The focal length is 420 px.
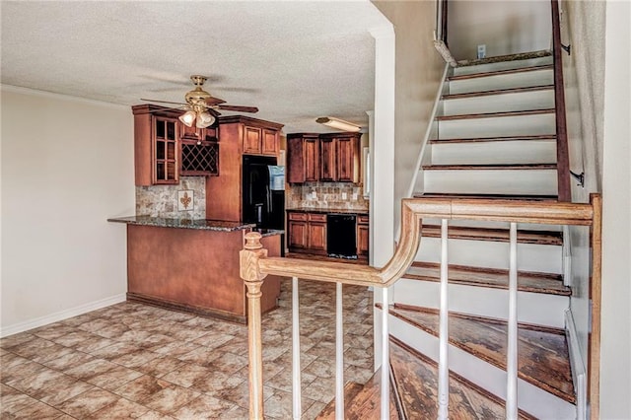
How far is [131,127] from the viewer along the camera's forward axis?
5.14 meters

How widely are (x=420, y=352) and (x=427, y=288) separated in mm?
403

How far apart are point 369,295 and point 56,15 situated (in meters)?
4.25

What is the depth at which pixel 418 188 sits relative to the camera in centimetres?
319

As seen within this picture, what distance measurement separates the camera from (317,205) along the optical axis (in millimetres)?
8352

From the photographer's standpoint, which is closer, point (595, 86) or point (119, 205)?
point (595, 86)

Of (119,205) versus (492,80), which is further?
(119,205)

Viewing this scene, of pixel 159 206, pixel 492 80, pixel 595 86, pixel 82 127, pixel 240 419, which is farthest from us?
pixel 159 206

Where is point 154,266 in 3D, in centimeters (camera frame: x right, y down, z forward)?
(-190, 67, 495)

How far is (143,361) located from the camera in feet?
11.2

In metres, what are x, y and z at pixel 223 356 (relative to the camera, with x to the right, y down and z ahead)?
(-0.77, 1.23, 3.51)

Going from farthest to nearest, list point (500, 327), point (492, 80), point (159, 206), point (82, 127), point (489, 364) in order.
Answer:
point (159, 206) → point (82, 127) → point (492, 80) → point (500, 327) → point (489, 364)

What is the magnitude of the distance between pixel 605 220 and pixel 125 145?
5059 millimetres

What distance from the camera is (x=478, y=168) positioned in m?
3.08

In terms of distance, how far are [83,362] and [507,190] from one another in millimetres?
3565

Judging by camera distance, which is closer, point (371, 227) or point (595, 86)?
point (595, 86)

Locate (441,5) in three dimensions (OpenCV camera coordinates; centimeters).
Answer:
(117, -190, 389)

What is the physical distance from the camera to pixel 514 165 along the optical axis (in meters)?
3.01

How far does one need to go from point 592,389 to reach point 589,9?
147cm

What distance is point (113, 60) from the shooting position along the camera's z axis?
10.3 feet

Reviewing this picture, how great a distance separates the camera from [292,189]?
8.41 metres

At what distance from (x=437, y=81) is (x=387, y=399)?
3.10m

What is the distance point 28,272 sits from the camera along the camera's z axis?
416 cm
